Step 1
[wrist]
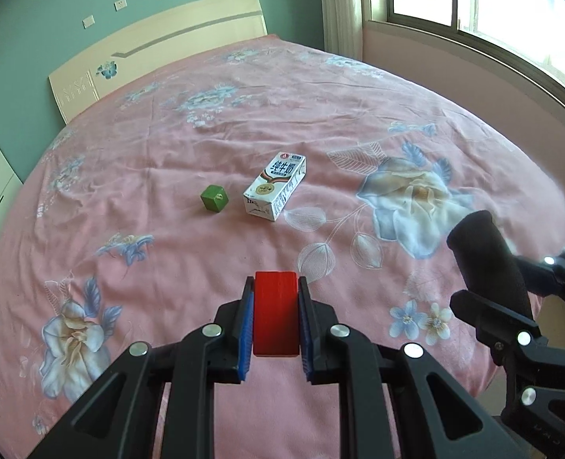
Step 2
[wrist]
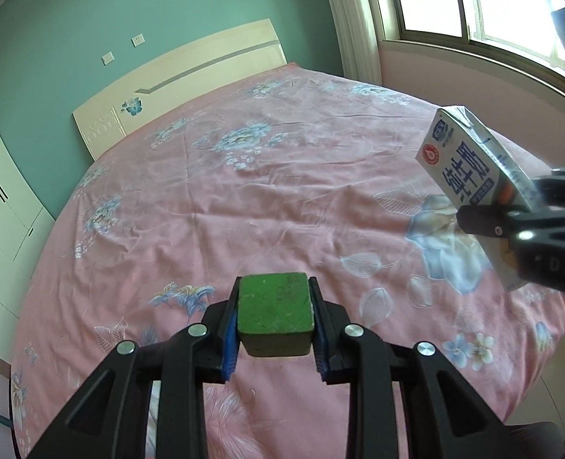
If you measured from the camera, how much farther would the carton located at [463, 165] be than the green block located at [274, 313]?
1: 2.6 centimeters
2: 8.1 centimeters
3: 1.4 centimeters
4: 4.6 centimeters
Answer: 1: 2.6 centimeters
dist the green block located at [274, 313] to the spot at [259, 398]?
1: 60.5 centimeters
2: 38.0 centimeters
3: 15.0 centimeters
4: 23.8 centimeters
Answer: 4: 23.8 centimeters
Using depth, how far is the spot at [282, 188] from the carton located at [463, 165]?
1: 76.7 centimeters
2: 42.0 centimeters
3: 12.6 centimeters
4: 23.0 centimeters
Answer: 2: 42.0 centimeters
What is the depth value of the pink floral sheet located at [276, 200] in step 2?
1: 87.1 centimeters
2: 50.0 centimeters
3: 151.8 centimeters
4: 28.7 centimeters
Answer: 2: 50.0 centimeters
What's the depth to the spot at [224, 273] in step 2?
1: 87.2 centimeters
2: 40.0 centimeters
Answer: 2: 40.0 centimeters
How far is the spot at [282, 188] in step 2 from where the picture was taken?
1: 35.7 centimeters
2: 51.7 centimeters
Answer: 2: 51.7 centimeters
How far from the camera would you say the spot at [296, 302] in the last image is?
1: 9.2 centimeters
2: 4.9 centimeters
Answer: 1: 9.2 centimeters
